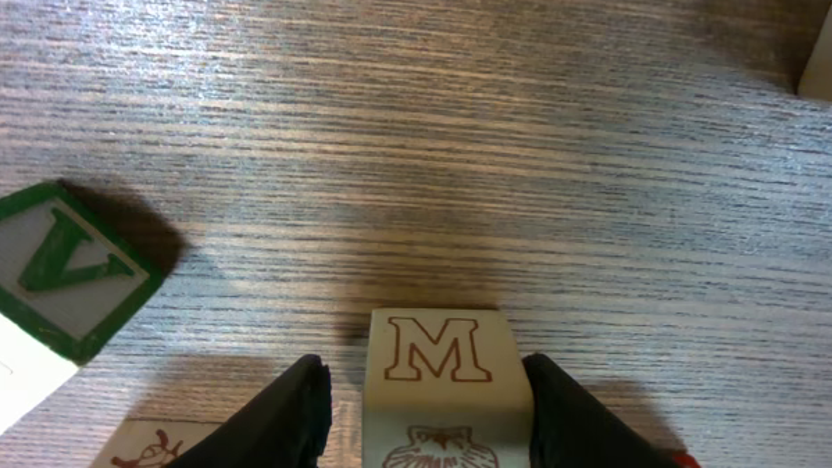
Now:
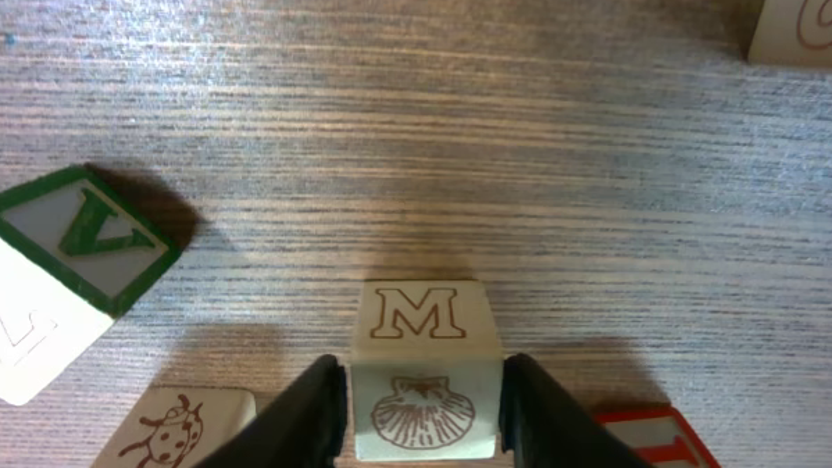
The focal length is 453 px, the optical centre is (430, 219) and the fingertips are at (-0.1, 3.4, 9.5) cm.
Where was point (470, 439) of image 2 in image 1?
out of view
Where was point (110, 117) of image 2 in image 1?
[87, 129]
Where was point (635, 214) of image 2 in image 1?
[662, 253]
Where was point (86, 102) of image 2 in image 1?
[61, 111]
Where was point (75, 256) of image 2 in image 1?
[38, 290]
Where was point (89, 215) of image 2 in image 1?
[58, 241]
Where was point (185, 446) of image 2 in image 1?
out of view
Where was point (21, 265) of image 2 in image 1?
out of view
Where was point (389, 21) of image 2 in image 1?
[405, 35]
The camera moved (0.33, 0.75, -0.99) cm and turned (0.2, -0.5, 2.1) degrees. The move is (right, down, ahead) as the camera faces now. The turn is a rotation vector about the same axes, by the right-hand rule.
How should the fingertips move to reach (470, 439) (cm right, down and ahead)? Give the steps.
Same point in image 1: out of view, so can't triangulate
Estimated depth ≈ 9.6 cm
Right of the camera = (x - centre x) * depth / focal length = (470 - 430) * 9.6 / 453 = 0.8 cm
Down from the camera = (y - centre y) * depth / focal length = (439 - 219) * 9.6 / 453 = 4.7 cm
From the fingertips = (right, down, depth) - fingertips = (0.8, 4.7, 9.6) - (-0.1, 3.4, 9.5) = (0.9, 1.3, 0.1) cm
Between the fingers? maybe
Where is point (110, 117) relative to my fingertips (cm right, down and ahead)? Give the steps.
Same point in image 1: (87, 129)
Lens distortion: small
Without the rotation = (87, 129) rotated by (-0.2, 0.5, -2.1) degrees = (90, 144)
Parallax in y = 144 - 117 = 27 px
Pixels from centre = 144 - 219 = -75 px
Depth = (focal length * move down - pixels from centre * move ahead) / parallax = (453 * 0.75 - (-75) * (-0.99)) / 27 = (339.75 - 74.25) / 27 = 265.5 / 27 = 9.8 cm
Right of the camera = (x - centre x) * depth / focal length = (110 - 430) * 9.8 / 453 = -6.9 cm
Down from the camera = (y - centre y) * depth / focal length = (117 - 219) * 9.8 / 453 = -2.2 cm
From the fingertips = (right, down, depth) - fingertips = (-6.9, -2.2, 9.8) - (-0.1, 3.4, 9.5) = (-6.8, -5.6, 0.3) cm
Between the fingers? no
